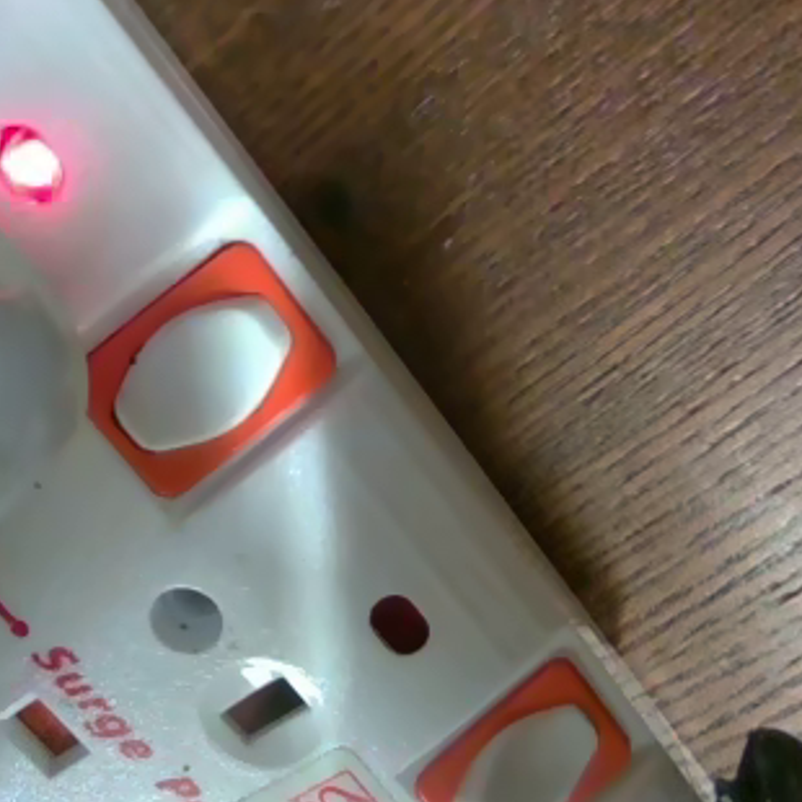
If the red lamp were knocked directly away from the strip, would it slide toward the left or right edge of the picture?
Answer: left
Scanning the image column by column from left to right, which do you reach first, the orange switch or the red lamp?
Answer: the red lamp
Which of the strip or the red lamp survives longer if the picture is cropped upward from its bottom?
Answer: the red lamp
